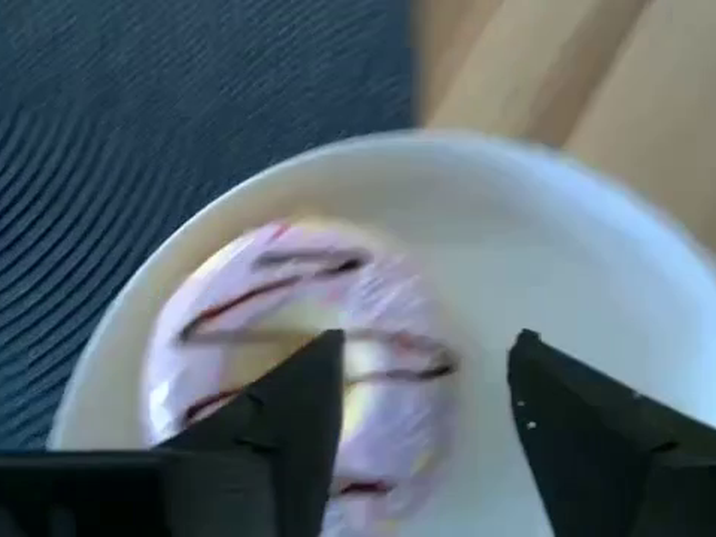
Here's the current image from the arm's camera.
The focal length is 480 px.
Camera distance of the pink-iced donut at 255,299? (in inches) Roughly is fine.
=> ~5 inches
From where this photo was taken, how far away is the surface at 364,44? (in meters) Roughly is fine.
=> ~0.18 meters
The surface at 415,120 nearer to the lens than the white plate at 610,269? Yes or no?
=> no
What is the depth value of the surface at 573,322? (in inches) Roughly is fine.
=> ~6 inches
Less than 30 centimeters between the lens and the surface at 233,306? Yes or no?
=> yes
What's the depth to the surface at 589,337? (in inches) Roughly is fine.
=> ~6 inches
